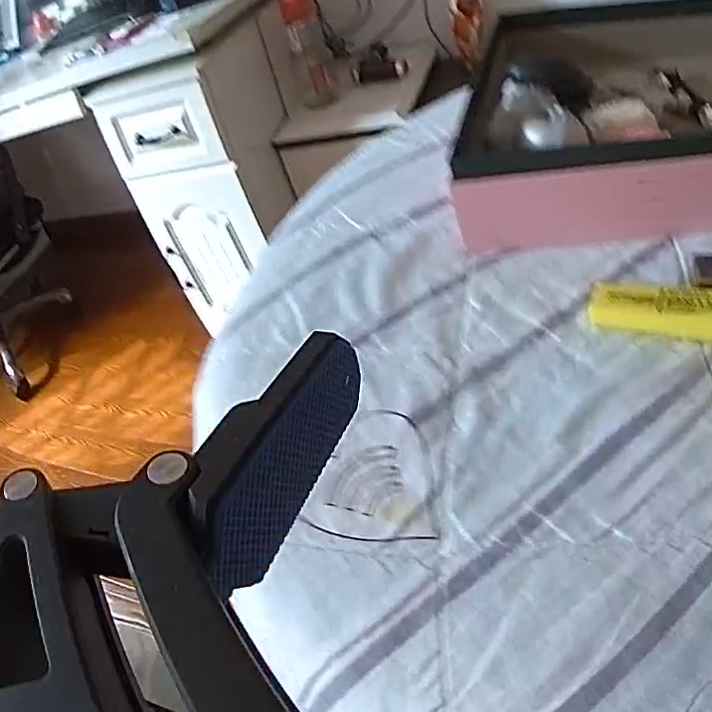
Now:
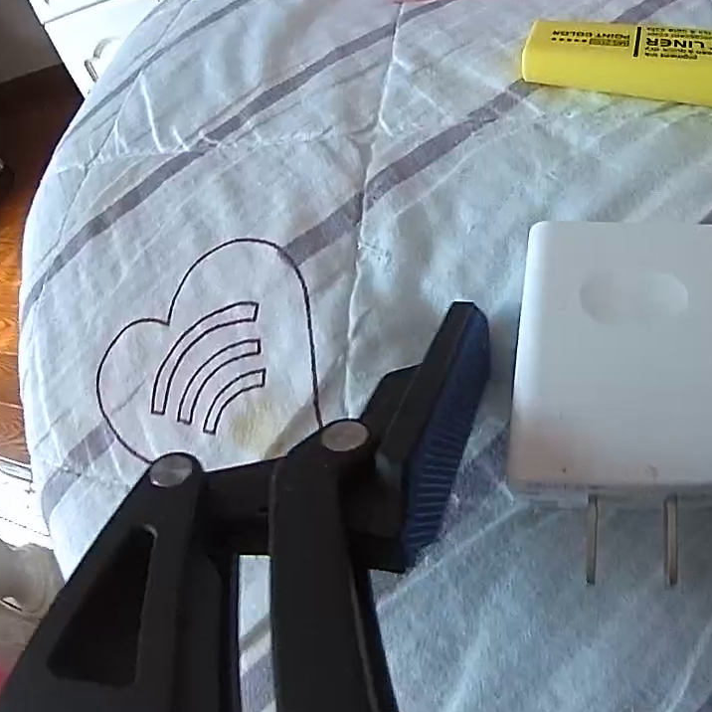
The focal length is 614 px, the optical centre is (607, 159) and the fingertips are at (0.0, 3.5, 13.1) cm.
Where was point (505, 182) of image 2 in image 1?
[538, 383]
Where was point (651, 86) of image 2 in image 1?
[649, 325]
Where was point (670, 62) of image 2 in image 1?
[676, 313]
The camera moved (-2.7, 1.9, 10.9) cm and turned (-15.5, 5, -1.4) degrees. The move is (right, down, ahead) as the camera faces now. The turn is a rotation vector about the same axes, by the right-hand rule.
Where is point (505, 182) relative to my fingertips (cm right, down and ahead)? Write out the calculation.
Match in image 1: (538, 383)
Lens distortion: too large to triangulate
Estimated depth ≈ 14.7 cm
Right of the camera = (x - centre x) · depth / focal length = (505 - 607) · 14.7 / 614 = -2.4 cm
Down from the camera = (y - centre y) · depth / focal length = (182 - 159) · 14.7 / 614 = 0.6 cm
Offset = (right, down, depth) - fingertips = (-2.4, 0.6, 14.7) - (0.0, 3.5, 13.1) = (-2.4, -2.9, 1.6) cm
Would closing now pinch that exact spot? no
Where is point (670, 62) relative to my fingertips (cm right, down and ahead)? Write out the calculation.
Match in image 1: (676, 313)
Lens distortion: small
Without the rotation = (676, 313) rotated by (15.5, -5, 1.4) degrees = (619, 144)
Shift in y = 144 - 62 = 82 px
Pixels from centre = 144 - 159 = -15 px
Depth = (focal length · move down - pixels from centre · move ahead) / shift = (614 · 1.9 - (-15) · 10.9) / 82 = (1166.6 - (-163.5)) / 82 = 1330.1 / 82 = 16.2 cm
Right of the camera = (x - centre x) · depth / focal length = (670 - 607) · 16.2 / 614 = 1.7 cm
Down from the camera = (y - centre y) · depth / focal length = (62 - 159) · 16.2 / 614 = -2.6 cm
Offset = (right, down, depth) - fingertips = (1.7, -2.6, 16.2) - (0.0, 3.5, 13.1) = (1.7, -6.1, 3.1) cm
Would closing now pinch that exact spot? no
